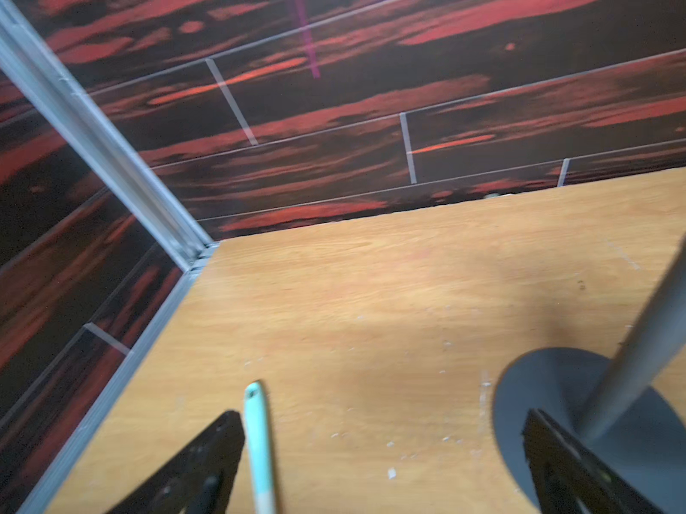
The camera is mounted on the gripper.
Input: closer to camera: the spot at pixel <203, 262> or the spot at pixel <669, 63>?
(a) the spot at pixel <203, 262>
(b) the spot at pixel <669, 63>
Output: b
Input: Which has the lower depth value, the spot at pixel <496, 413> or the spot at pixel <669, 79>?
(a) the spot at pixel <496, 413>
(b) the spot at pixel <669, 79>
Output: a
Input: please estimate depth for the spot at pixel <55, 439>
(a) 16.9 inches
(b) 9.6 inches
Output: a
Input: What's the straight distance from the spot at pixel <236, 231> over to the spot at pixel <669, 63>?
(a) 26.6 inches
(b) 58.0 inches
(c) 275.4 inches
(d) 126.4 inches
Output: a
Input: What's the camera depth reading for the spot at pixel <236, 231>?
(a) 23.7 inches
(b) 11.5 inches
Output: a
